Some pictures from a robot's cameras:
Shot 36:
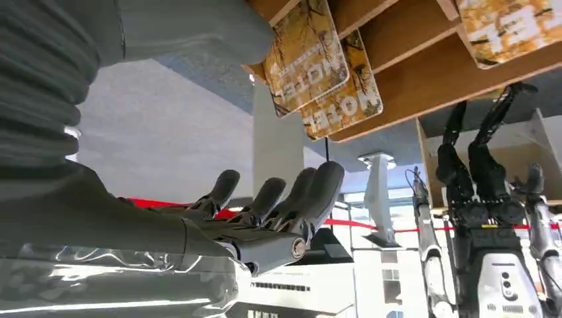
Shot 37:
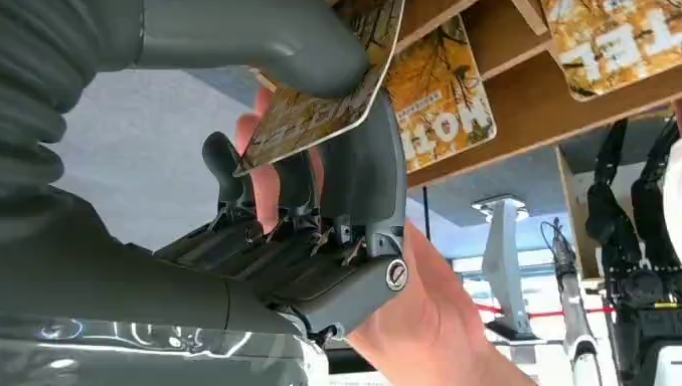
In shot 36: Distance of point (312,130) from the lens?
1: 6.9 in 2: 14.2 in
1: 6.9 in
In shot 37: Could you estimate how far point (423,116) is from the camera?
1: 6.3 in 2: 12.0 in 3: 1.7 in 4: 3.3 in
1: 6.3 in
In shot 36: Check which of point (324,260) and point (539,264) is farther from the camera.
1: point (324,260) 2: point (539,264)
2: point (539,264)
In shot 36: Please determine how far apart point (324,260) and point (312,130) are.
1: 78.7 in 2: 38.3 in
2: 38.3 in
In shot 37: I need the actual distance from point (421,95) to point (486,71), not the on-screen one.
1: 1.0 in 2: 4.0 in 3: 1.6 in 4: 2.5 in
1: 1.0 in
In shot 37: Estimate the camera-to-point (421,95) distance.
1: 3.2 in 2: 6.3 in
2: 6.3 in
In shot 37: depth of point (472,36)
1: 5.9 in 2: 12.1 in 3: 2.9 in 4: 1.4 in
1: 5.9 in
